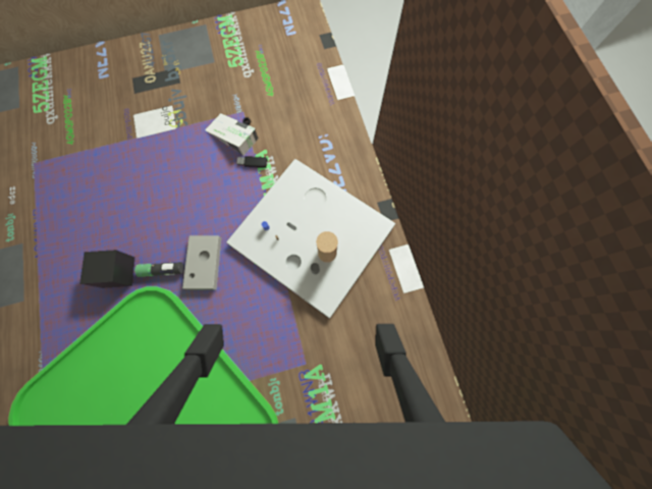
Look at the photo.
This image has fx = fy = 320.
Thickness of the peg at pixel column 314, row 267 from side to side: 0.5 inches
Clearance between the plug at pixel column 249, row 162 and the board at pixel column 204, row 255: 5.0 inches
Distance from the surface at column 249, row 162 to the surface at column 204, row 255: 6.6 inches
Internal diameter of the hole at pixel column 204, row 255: 0.7 inches
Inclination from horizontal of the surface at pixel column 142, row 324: 0°
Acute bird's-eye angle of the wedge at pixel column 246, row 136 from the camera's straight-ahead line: 51°
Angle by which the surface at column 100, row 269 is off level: 0°
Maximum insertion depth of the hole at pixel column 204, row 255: 0.3 inches
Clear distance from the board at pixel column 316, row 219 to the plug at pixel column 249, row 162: 1.3 inches
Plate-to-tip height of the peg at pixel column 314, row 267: 0.9 inches
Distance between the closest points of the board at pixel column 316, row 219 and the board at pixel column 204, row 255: 0.5 inches
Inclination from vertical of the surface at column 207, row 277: 90°
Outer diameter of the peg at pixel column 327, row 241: 1.2 inches
